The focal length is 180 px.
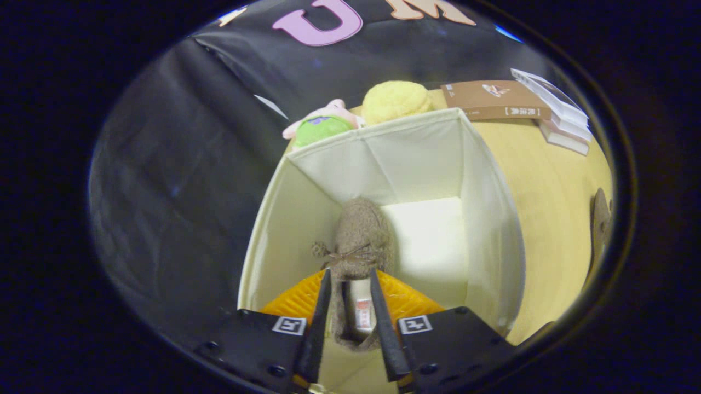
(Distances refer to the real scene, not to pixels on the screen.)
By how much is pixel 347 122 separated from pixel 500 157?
0.34 metres

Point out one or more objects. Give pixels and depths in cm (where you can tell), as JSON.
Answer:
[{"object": "worktop", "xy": [547, 180]}, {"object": "open storage box", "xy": [493, 230], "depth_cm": 10.4}, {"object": "brown fuzzy shoe", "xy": [361, 235], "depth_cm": 22.3}]

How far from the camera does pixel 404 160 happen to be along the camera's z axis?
0.606 ft

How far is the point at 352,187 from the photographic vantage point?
25.0 cm

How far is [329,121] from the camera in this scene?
361 millimetres

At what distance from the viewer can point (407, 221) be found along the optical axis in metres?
0.26

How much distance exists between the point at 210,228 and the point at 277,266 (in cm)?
47.7

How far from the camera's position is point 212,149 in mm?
451

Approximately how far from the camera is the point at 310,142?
379mm

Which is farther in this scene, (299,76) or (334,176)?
(299,76)

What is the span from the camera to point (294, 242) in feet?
0.64

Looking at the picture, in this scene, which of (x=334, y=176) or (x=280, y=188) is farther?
(x=334, y=176)

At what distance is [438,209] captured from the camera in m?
0.24

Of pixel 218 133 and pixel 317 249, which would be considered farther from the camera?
pixel 218 133

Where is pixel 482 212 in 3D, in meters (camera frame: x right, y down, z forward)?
(0.114, 0.008, 0.130)

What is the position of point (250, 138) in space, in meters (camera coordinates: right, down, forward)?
(-0.420, -0.302, 0.592)

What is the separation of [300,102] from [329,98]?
134mm

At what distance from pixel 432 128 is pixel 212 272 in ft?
2.27
